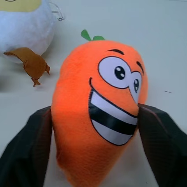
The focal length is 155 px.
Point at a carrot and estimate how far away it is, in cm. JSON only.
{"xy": [77, 101], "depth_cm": 8.1}
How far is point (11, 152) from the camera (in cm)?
6.3
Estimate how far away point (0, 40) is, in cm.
12.0
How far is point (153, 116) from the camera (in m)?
0.077
